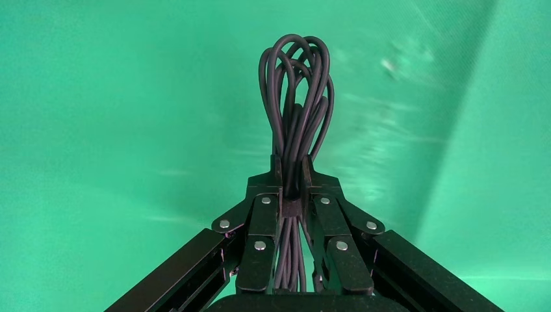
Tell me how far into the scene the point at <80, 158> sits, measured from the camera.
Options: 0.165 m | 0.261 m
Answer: 0.261 m
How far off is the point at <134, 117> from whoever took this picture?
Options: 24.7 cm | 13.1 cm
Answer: 24.7 cm
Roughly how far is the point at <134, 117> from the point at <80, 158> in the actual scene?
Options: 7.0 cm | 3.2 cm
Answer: 7.0 cm
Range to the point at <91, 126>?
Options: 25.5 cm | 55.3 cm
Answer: 25.5 cm
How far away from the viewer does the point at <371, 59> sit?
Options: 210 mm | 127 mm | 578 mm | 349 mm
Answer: 210 mm
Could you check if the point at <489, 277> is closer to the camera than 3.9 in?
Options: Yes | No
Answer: No
